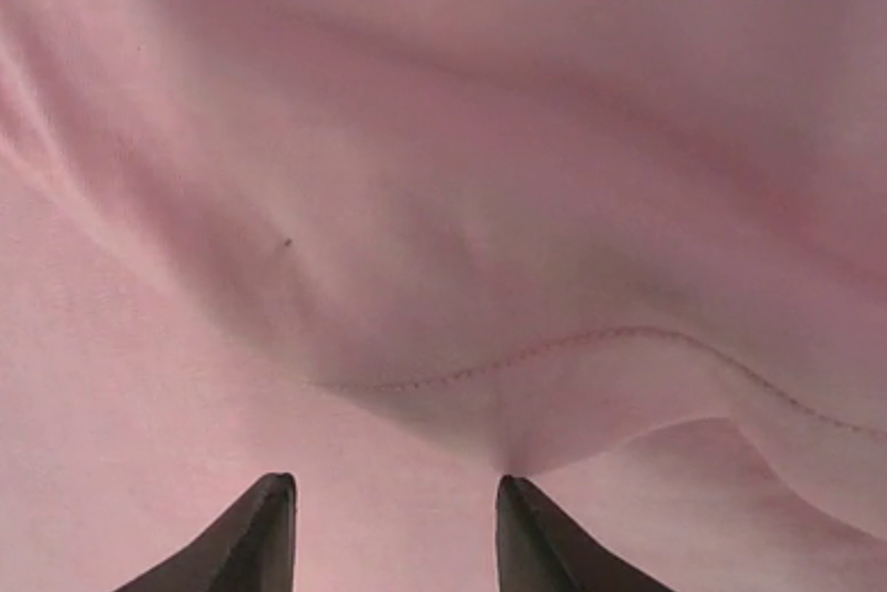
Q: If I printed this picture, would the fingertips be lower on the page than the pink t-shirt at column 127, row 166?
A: Yes.
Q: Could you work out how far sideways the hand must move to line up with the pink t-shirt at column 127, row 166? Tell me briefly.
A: Roughly 4.3 cm to the left.
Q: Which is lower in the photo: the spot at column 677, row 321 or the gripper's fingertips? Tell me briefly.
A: The gripper's fingertips are lower in the photo.
